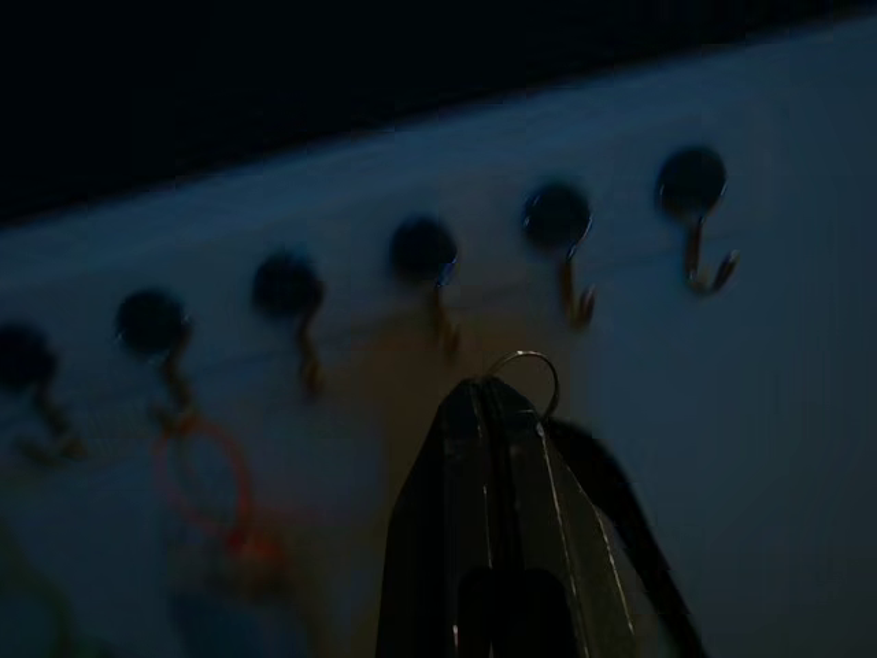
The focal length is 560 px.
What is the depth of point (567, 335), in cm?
16.1
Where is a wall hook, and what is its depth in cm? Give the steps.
Position in the image: (692, 181)
Edges: (685, 149), (709, 293)
Apparent size = √((709 - 685)² + (293 - 149)²) = 146 px
True size ≈ 4.2 cm
Depth = focal length × true size / apparent size = 560 × 4.2 / 146 = 16.1 cm
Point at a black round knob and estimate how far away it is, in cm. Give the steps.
Position in the image: (151, 318)
Edges: (117, 322), (187, 322)
Apparent size = 187 - 117 = 70 px
True size ≈ 2.0 cm
Depth = focal length × true size / apparent size = 560 × 2.0 / 70 = 16.0 cm
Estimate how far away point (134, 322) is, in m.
0.16
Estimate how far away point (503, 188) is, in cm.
15.8
